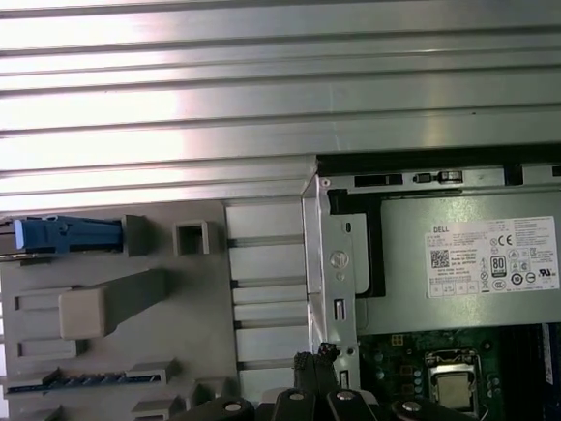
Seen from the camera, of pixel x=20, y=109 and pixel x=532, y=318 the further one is pixel x=20, y=109.
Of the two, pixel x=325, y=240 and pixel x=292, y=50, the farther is pixel x=292, y=50.
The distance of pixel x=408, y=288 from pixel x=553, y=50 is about 33.3 centimeters.
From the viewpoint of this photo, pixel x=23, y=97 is 37.6 centimeters away.
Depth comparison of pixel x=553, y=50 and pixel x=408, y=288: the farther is pixel x=553, y=50.
